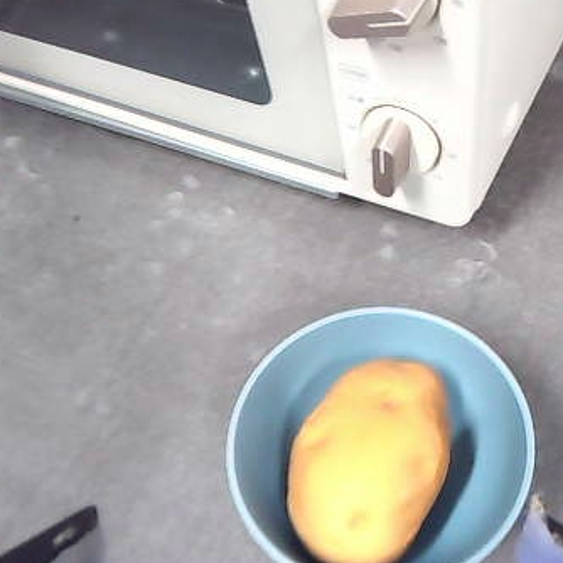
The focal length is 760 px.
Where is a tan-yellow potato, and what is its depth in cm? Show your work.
Pixel: (369, 464)
Edges: (317, 559), (422, 361)
Apparent size = √((422 - 317)² + (559 - 361)²) = 224 px
Actual size ≈ 9.3 cm
Distance = focal length × actual size / apparent size = 760 × 9.3 / 224 = 31.6 cm
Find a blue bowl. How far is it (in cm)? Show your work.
Pixel: (496, 395)
Edges: (226, 452), (535, 452)
Apparent size = 535 - 226 = 309 px
Actual size ≈ 12.0 cm
Distance = focal length × actual size / apparent size = 760 × 12.0 / 309 = 29.5 cm
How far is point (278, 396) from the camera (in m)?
0.333
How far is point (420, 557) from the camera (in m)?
0.324
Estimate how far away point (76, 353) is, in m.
0.401
